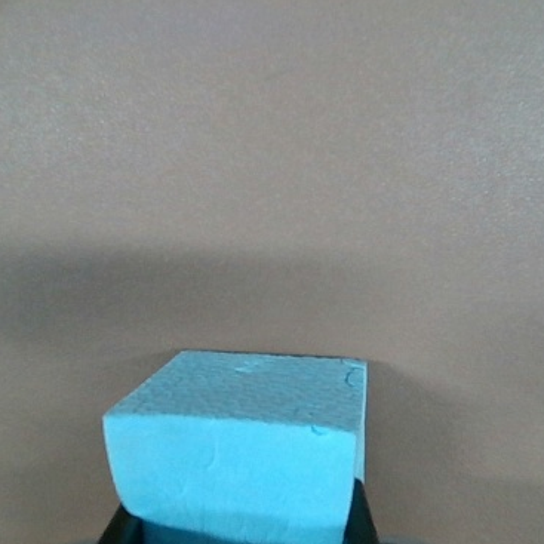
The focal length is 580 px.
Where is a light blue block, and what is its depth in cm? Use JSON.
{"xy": [237, 448], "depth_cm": 12.2}
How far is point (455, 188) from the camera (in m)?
0.175
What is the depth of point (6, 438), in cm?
20.2
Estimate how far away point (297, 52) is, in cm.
17.5
